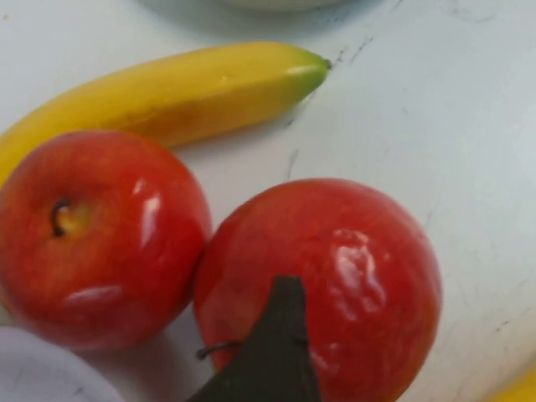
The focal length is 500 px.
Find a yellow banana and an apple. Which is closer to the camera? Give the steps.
Yellow banana: at (182, 98), depth ≈ 21.9 cm
Apple: at (105, 215), depth ≈ 16.4 cm
Comparison: 16.4 < 21.9
Closer: apple
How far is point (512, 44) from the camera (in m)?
0.241
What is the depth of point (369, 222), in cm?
14.8
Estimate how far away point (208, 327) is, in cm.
16.3
